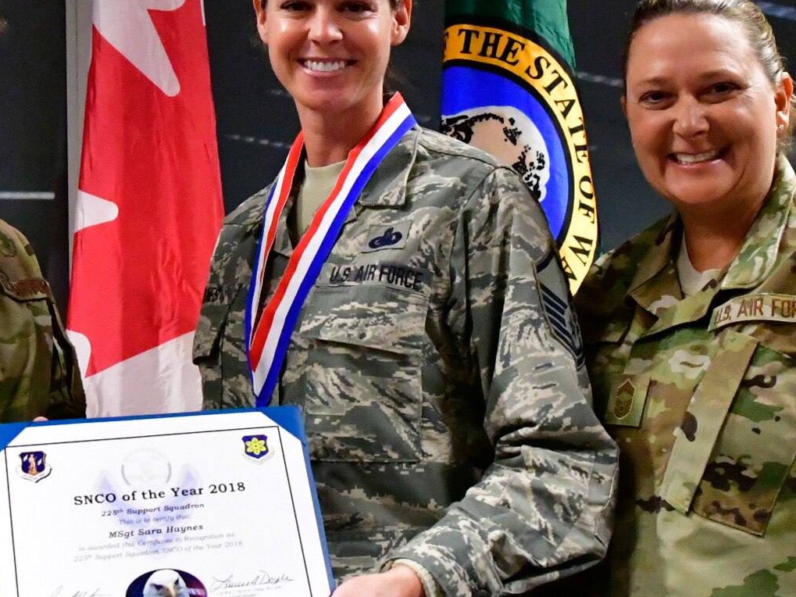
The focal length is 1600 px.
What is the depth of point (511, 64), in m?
2.69
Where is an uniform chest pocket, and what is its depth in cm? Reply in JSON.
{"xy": [740, 434], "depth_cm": 169.3}
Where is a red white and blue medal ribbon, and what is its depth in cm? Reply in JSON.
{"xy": [309, 246], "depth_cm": 183.6}
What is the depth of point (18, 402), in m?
1.82
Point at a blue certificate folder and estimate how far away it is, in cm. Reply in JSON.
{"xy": [150, 537], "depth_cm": 159.4}
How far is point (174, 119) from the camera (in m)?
2.68
